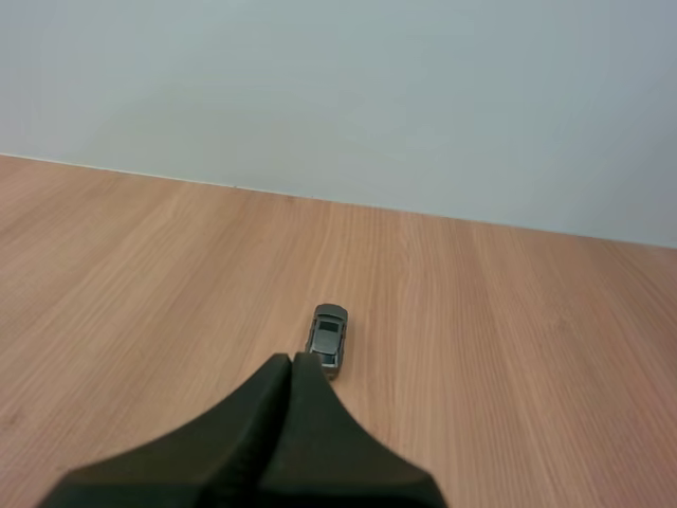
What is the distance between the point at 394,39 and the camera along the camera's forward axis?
1.253 ft

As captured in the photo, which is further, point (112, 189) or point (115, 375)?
point (112, 189)

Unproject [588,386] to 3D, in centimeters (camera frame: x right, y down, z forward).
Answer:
(18.1, 9.4, 29.7)

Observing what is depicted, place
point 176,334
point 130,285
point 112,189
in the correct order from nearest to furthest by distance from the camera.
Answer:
point 176,334 < point 130,285 < point 112,189

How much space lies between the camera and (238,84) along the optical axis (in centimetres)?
42.5

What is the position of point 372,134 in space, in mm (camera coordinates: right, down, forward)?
(34, -132, 439)

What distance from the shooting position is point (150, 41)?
0.409m

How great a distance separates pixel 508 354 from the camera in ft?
1.037

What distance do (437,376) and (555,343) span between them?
113mm

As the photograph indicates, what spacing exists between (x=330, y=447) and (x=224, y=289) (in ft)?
0.984

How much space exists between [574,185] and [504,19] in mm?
192

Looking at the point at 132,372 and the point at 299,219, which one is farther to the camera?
the point at 299,219

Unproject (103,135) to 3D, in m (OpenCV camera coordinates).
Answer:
(-0.281, -0.144, 0.480)

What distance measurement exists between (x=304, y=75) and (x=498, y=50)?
18.7 cm

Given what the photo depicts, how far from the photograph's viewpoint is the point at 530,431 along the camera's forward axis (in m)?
0.263

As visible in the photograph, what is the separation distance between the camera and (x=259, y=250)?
399mm

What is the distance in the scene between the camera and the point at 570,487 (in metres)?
0.236

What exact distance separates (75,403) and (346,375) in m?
0.172

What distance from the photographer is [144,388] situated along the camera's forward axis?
26.3 cm

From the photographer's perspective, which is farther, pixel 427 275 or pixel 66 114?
pixel 66 114

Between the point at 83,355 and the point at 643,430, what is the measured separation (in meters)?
0.383

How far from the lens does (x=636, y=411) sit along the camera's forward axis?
28.3 cm

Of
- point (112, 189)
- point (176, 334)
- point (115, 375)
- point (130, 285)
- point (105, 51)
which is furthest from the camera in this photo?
point (112, 189)
